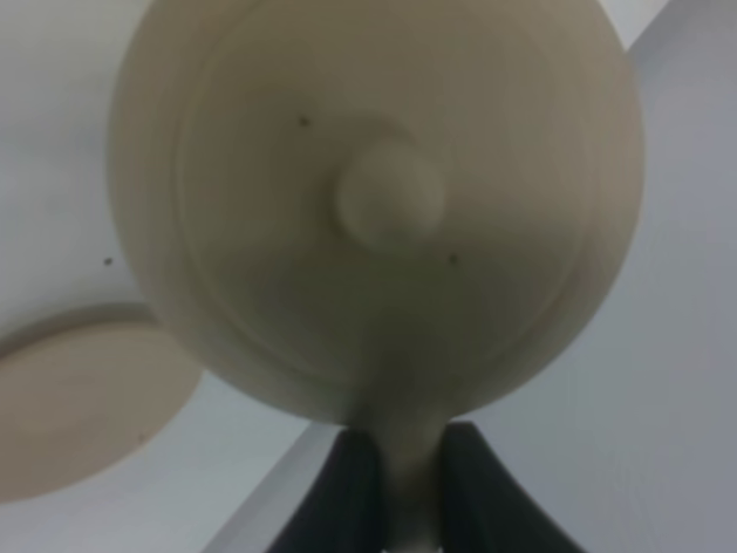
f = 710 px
Query: Find the distance between the spot at pixel (353, 500) and the camera. Roughly is fine. Tell me briefly.
Result: Roughly 4 in.
Query: Find the distance between the spot at pixel (8, 521) and the camera. Roughly is fine. Tell me briefly.
Result: Roughly 13 in.
Query: Find the distance between the spot at pixel (27, 84) and the camera. Roughly is fine. Tell me briefly.
Result: Roughly 7 in.
